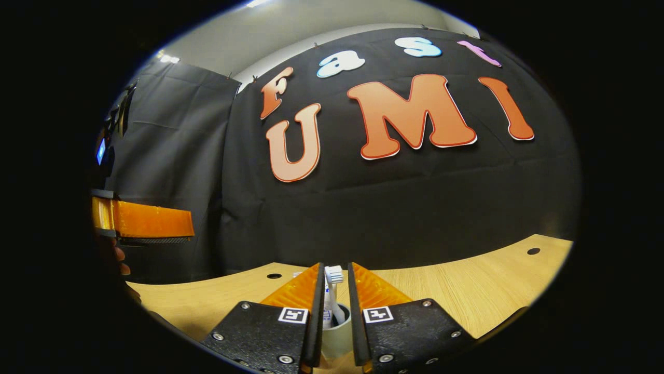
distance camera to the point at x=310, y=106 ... 0.530 m.
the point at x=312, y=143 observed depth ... 0.523 m.
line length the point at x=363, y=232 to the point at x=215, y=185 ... 0.651 m.
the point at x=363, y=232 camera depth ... 0.452 m.
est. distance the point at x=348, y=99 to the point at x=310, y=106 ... 0.150 m.
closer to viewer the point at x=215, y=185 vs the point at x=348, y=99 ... The point at x=348, y=99.
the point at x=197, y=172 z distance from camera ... 0.554 m.
